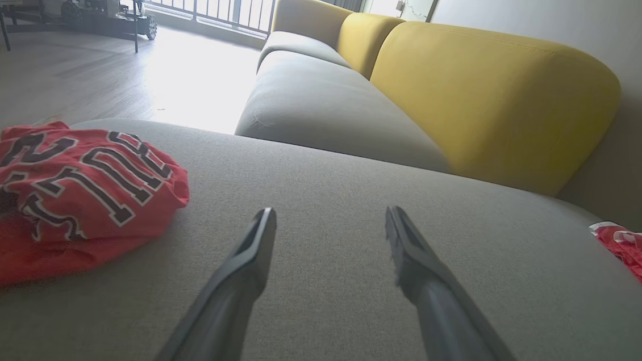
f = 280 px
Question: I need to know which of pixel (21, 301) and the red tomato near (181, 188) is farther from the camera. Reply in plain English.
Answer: This image doesn't seem to have a red tomato in it.

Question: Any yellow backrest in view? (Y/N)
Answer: Y

